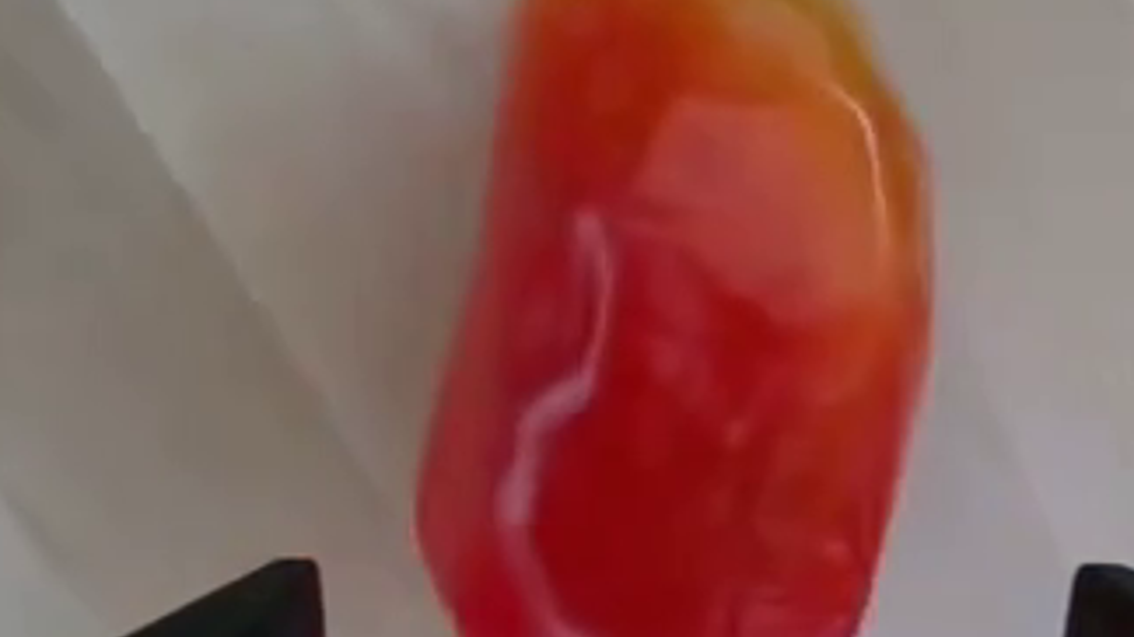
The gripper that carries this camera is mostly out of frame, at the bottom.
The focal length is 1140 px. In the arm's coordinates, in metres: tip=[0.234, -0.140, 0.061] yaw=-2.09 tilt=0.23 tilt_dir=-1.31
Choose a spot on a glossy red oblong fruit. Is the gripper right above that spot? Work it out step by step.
Glossy red oblong fruit: pixel (687, 355)
Spot straight below the gripper: (662, 547)
Error right in the image ≈ 0.003 m
Error up in the image ≈ 0.023 m
Image right, in the arm's axes = (cos(yaw), sin(yaw)) = (cos(-2.09), sin(-2.09)) = (-0.496, -0.868)
Image up, in the arm's axes = (-sin(yaw), cos(yaw)) = (0.868, -0.496)
Move = error right × image right + error up × image up = 0.003 × (-0.496, -0.868) + 0.023 × (0.868, -0.496) = (0.018, -0.014) m
Target = tip + move = (0.234, -0.140) + (0.018, -0.014) = (0.252, -0.154) m
Distance to move = √(0.018² + (-0.014)²) = 0.023 m
Lined up (within 0.02 m)? 0.023 ≥ 0.02, so no
